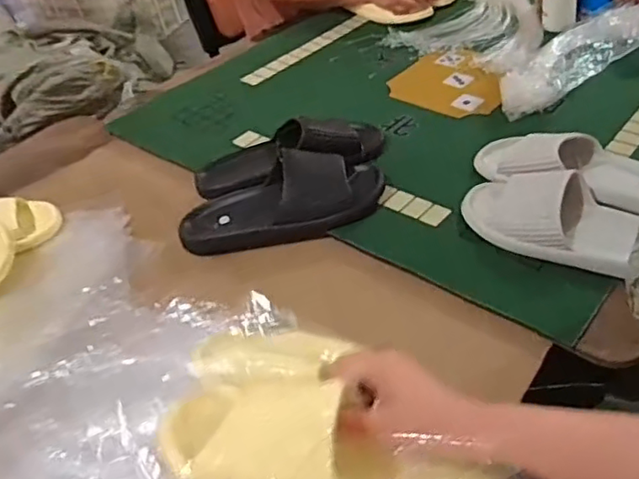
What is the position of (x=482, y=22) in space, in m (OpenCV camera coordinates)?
(0.339, -0.449, 1.249)

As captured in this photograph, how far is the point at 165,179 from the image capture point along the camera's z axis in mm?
986

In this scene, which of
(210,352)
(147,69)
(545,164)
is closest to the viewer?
(210,352)

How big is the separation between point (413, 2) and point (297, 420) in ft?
3.447

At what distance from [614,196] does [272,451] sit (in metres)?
0.559

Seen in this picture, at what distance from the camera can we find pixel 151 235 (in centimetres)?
90.4

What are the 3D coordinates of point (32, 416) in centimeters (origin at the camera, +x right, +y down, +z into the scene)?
(-28.1, 17.9, 70.8)

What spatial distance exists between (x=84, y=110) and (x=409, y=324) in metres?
0.792

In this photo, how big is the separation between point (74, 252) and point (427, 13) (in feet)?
2.714

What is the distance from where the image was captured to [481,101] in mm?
1019

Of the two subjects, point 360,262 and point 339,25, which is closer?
point 360,262

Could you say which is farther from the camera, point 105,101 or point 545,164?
point 105,101

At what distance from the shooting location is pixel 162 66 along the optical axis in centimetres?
267.4

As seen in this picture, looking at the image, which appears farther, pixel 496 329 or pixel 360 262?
pixel 360 262

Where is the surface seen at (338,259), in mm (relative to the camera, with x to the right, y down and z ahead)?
(29, 25, 807)

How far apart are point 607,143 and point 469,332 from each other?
0.405 meters

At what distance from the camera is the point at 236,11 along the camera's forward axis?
5.541ft

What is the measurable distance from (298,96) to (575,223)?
58.1 centimetres

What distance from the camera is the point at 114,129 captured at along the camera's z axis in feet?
3.823

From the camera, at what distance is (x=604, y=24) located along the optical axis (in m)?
1.090

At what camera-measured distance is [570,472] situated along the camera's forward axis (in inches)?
15.72

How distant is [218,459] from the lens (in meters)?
0.413

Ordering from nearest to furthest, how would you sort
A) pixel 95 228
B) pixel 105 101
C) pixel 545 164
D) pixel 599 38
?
pixel 545 164 < pixel 95 228 < pixel 599 38 < pixel 105 101
